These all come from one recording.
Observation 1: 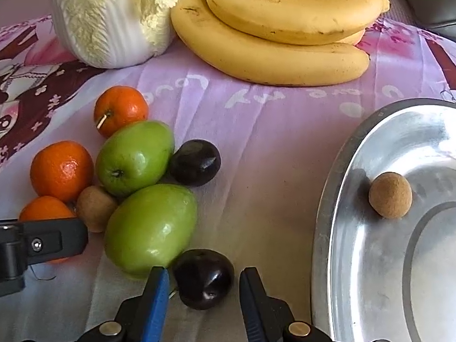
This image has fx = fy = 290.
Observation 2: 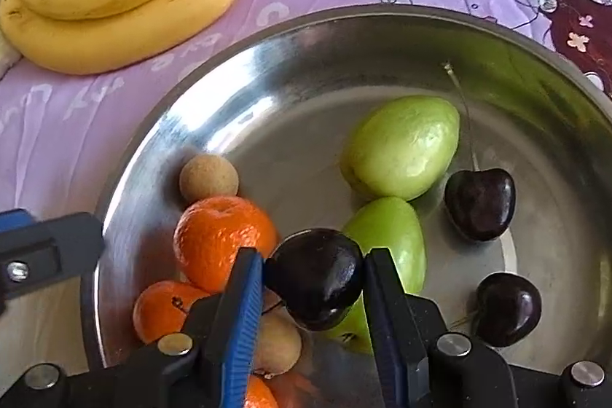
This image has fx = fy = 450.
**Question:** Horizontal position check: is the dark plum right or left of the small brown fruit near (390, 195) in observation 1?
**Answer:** Left

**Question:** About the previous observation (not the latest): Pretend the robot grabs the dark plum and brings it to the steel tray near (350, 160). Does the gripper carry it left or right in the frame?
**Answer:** Right

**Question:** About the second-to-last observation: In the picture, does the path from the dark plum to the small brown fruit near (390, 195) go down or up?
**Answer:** Up

